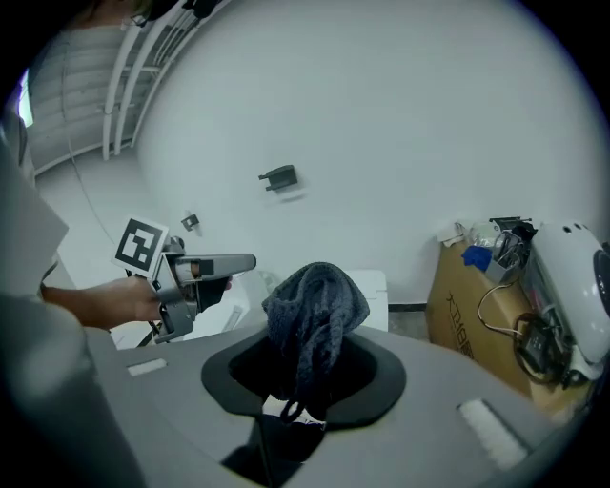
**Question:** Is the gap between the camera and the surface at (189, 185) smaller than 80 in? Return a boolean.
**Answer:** True

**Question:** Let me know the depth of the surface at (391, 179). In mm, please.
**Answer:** From the lens, the surface at (391, 179) is about 549 mm away.

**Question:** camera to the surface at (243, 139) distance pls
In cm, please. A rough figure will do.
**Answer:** Along the camera's viewing axis, the surface at (243, 139) is 67 cm out.

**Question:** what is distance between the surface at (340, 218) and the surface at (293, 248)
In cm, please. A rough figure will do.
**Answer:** The 3D distance between the surface at (340, 218) and the surface at (293, 248) comes to 39 cm.

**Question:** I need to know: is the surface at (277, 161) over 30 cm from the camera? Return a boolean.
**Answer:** True

